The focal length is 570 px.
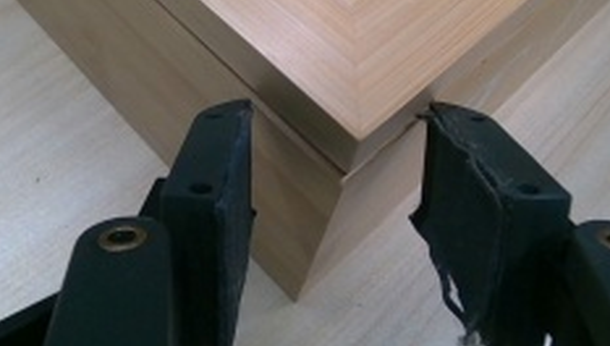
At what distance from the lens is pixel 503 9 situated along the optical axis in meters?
0.101

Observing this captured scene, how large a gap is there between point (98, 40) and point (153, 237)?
0.342 feet

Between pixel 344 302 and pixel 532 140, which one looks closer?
pixel 344 302

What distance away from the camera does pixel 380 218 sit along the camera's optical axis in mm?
167

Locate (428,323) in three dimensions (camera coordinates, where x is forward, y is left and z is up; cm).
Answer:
(16.2, -3.4, -4.1)

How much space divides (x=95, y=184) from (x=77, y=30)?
4.6 cm

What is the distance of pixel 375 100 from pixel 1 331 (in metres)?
0.062

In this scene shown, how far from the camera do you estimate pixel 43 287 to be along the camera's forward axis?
155 mm

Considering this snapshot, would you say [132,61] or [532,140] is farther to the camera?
[532,140]

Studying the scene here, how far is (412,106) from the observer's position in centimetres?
8.6

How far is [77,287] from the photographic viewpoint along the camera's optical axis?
6.1 centimetres

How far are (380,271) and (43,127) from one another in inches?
4.45

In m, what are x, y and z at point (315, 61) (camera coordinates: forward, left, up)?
(0.095, -0.002, 0.019)

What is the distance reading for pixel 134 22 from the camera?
4.47 inches

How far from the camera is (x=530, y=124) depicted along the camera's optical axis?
7.83 inches

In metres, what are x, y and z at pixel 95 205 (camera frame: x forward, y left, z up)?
(0.167, 0.062, -0.009)

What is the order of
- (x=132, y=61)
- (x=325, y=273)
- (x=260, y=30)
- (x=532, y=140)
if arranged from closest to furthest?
1. (x=260, y=30)
2. (x=132, y=61)
3. (x=325, y=273)
4. (x=532, y=140)

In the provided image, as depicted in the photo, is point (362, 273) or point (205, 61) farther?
point (362, 273)

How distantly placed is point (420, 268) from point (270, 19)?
9.9 cm

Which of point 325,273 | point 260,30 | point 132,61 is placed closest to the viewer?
point 260,30

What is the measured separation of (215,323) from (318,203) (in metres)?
0.029

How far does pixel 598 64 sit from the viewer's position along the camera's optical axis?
0.215 m

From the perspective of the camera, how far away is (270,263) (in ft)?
0.511
